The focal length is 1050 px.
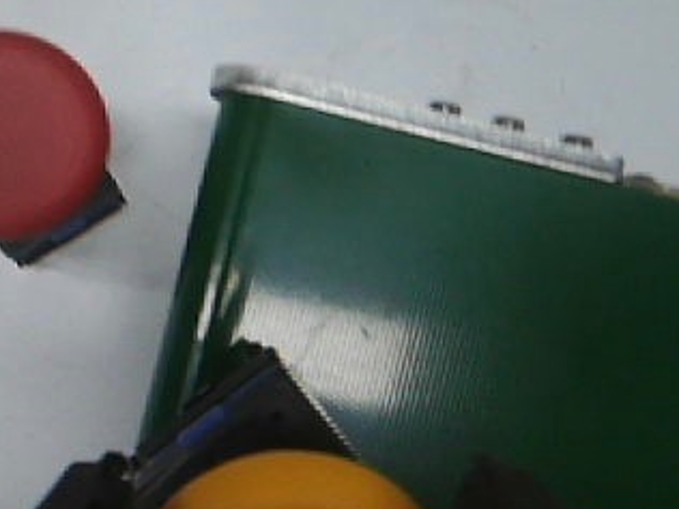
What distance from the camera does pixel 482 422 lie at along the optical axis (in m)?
0.205

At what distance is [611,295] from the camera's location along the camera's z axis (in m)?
0.212

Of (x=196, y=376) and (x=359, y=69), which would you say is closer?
(x=196, y=376)

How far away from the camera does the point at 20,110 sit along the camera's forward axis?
188mm

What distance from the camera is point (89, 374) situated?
0.262 m

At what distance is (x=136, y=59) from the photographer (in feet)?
0.878

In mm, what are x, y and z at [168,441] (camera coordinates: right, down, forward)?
(-27, 30, 165)

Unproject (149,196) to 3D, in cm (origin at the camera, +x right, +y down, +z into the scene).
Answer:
(-4.8, -1.5, 26.7)

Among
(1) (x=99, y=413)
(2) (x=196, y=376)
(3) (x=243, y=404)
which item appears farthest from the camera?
(1) (x=99, y=413)

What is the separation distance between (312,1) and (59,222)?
0.373 ft

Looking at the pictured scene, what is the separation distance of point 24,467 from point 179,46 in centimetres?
11.3

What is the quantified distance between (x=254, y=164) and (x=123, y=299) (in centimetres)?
8.0

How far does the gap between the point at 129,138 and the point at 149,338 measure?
5.1cm

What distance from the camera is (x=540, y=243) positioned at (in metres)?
0.209

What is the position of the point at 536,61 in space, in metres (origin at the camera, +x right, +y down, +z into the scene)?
(0.052, -0.051, 0.287)

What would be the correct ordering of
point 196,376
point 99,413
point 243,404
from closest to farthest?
point 243,404 → point 196,376 → point 99,413

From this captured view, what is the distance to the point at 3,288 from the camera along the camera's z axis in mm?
259

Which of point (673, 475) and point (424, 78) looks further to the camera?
point (424, 78)

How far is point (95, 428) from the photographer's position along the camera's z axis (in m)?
0.261

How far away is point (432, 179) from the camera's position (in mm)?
206

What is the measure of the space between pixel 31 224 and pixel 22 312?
0.078 metres

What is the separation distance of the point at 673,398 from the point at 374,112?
0.082 meters

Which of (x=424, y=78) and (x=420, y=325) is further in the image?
(x=424, y=78)
